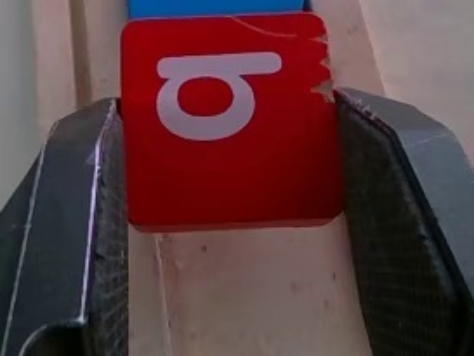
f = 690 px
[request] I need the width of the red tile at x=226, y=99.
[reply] 0.029m.
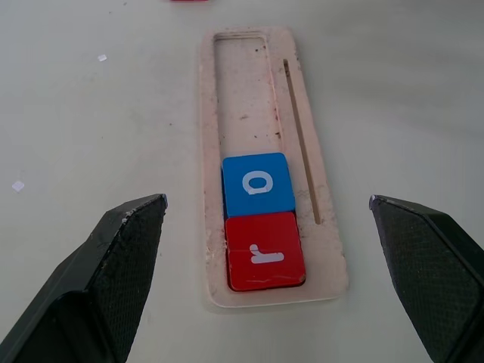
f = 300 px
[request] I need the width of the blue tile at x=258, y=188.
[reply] 0.031m.
